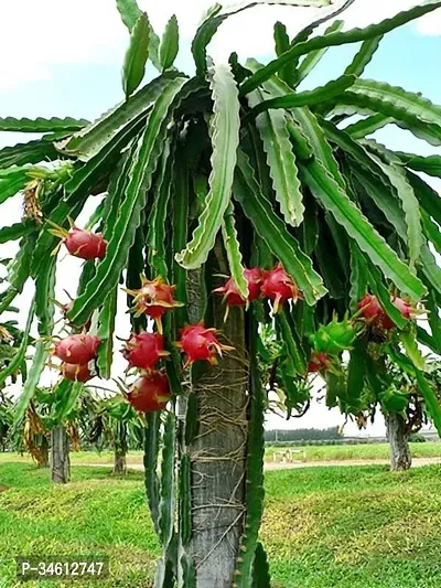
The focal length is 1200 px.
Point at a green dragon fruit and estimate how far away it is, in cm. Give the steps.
Pixel: (334, 337)
Edges: (312, 345), (356, 328)
Size in pixels = sqrt((356 - 312)**2 + (345 - 328)**2) = 47 px
Physical size ~ 11.3 cm
Depth = focal length * physical size / size in pixels = 1200 * 11.3 / 47 = 288.5 cm
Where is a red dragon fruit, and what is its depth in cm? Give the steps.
Pixel: (81, 242)
Edges: (50, 230), (105, 252)
Size in pixels = sqrt((105 - 50)**2 + (252 - 230)**2) = 59 px
Physical size ~ 13.8 cm
Depth = focal length * physical size / size in pixels = 1200 * 13.8 / 59 = 280.7 cm
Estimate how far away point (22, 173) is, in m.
3.134
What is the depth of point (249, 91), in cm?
302.3
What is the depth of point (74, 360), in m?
2.762
